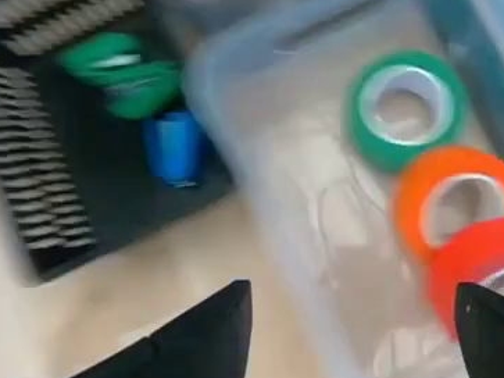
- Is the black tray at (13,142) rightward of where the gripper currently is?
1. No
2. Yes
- 1. No
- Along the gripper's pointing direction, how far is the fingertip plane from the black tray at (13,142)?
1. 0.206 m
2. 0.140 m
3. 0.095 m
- 2. 0.140 m
